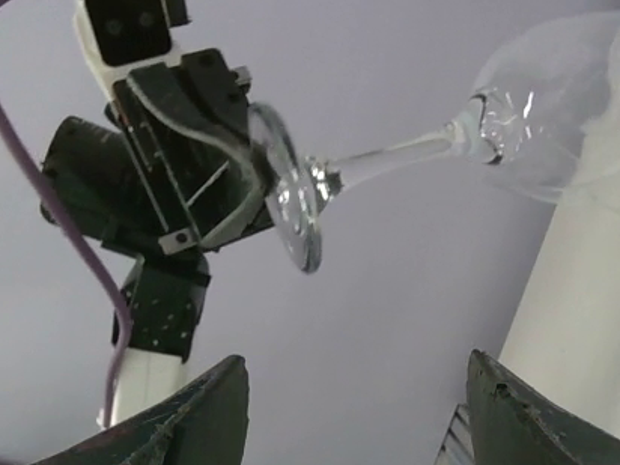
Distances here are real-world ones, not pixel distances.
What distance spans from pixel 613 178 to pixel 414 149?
555 mm

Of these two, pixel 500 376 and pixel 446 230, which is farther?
pixel 446 230

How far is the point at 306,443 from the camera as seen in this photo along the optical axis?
0.881 metres

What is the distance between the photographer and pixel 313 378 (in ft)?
2.846

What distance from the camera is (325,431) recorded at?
881 mm

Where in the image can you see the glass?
(584, 89)

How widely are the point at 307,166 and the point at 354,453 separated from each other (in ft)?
2.488

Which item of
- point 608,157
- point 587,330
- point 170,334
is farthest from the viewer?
point 587,330

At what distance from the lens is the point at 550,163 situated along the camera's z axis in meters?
0.243

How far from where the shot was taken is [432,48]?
82.1 cm

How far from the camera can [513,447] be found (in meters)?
0.097

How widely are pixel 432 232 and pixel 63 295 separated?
0.514 meters

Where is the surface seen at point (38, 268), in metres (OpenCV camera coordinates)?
(-0.354, 0.049, 0.809)

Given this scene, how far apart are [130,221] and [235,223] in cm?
14.6

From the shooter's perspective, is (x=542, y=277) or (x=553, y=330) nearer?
(x=553, y=330)

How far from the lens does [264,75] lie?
80.5 cm

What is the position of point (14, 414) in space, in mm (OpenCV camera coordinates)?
(-404, 251, 830)

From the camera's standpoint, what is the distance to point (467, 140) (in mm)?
245
